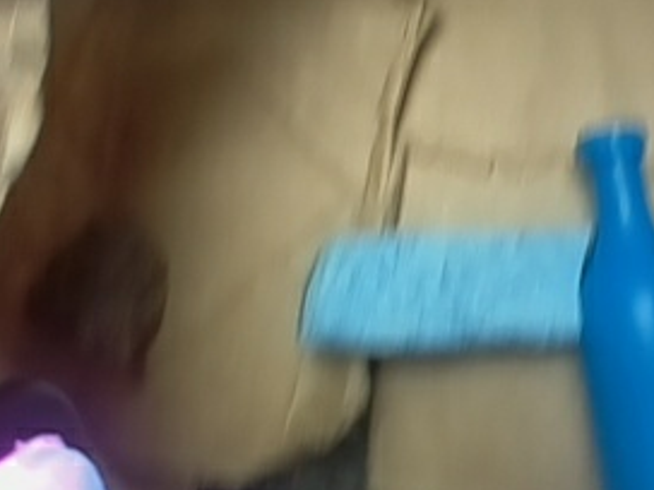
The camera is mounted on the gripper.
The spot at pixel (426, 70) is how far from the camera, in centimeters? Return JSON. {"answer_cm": 22.4}
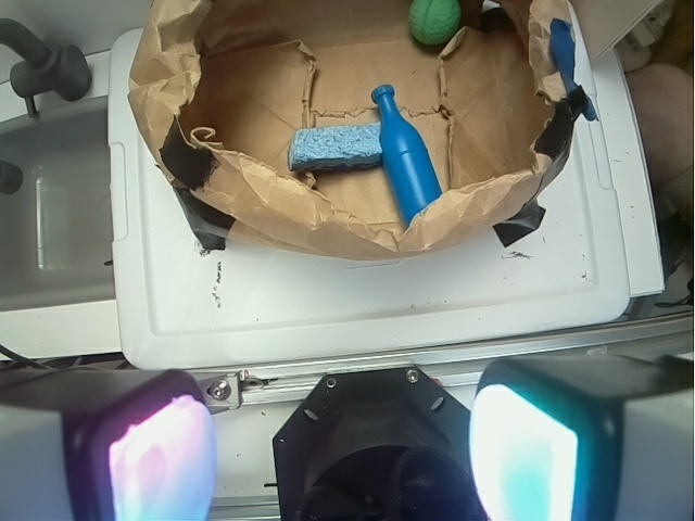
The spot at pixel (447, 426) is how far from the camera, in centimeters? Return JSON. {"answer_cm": 25.4}
